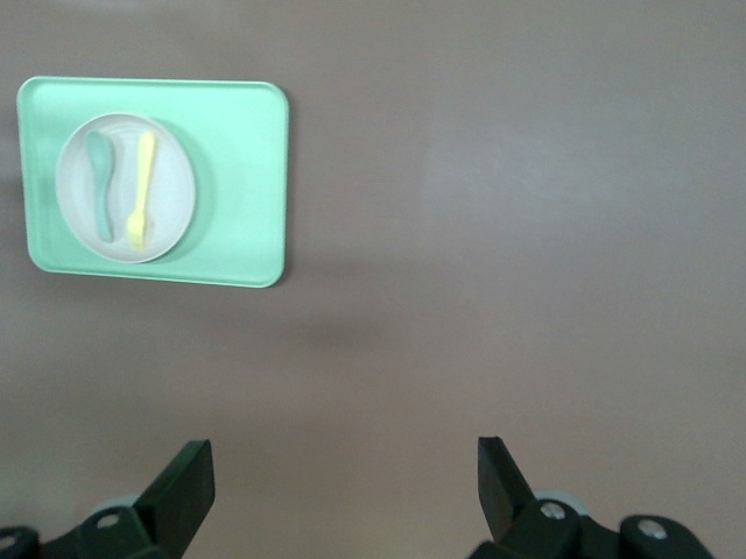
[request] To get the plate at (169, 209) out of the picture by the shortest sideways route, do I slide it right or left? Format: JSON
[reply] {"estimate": "left"}
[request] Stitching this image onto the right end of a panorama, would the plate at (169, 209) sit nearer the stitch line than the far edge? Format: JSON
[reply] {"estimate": "yes"}
